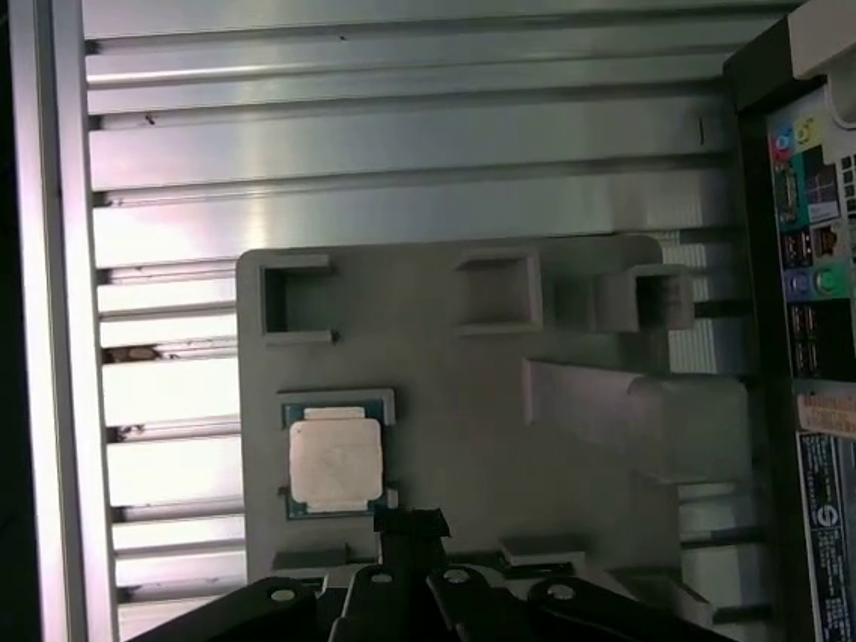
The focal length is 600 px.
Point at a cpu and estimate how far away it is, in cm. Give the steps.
Location: (336, 463)
Opposite edges: (336, 406), (336, 513)
Size in pixels = 513 − 406 = 107 px
True size ≈ 5.0 cm
Distance = focal length × true size ÷ size in pixels = 600 × 5.0 ÷ 107 = 28.0 cm
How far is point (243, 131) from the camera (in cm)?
30.6
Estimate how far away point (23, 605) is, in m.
1.081
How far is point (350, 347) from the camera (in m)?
0.297
